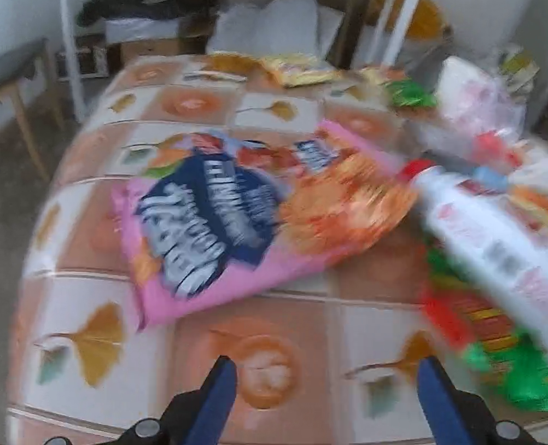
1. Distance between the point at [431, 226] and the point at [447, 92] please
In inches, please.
That's roughly 13.1 in.
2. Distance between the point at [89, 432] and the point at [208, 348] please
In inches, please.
That's roughly 3.4 in.
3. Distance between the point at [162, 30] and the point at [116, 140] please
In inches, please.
That's roughly 38.5 in.
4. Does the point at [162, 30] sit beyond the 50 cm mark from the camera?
yes
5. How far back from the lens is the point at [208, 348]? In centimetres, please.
It's roughly 17.8 cm from the lens.
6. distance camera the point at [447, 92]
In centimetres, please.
I'd estimate 44.0 cm.
